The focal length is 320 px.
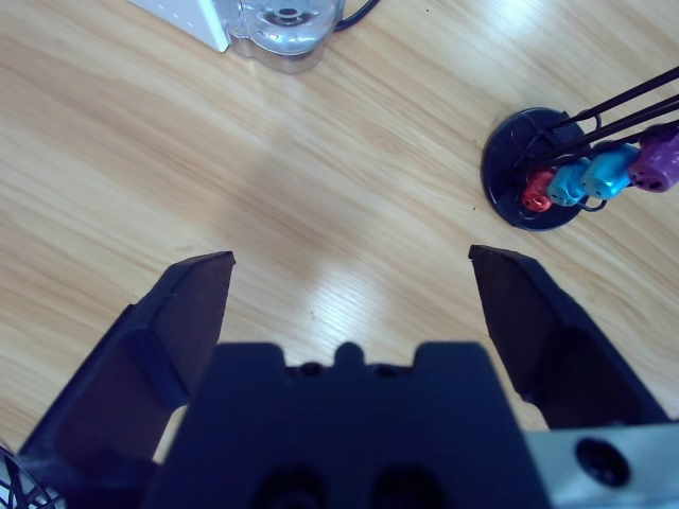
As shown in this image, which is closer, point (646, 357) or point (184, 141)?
point (184, 141)

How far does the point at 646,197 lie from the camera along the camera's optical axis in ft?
1.019

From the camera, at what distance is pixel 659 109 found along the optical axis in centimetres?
17.1

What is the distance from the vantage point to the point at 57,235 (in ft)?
0.804

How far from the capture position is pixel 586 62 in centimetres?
29.2

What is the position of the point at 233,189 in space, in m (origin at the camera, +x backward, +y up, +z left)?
(-0.260, 0.067, 0.095)

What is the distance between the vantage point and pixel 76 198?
24.5 cm

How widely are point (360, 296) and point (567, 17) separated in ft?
1.071

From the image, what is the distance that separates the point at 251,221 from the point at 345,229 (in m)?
0.079

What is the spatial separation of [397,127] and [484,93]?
8.7 cm

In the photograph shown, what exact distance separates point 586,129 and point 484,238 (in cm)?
14.5

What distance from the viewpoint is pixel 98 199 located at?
0.247 meters

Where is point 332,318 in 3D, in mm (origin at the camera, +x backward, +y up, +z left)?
(-279, -43, 14)

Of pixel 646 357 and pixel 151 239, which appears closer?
pixel 151 239

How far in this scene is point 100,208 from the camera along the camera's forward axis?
0.248 m

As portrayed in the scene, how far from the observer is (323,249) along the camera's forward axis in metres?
0.274

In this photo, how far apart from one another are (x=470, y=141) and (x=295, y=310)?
0.217 m

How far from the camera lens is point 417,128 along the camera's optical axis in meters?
0.277

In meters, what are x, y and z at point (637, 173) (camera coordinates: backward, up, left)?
(-0.171, 0.054, -0.160)

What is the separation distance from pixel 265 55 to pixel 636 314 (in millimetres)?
424
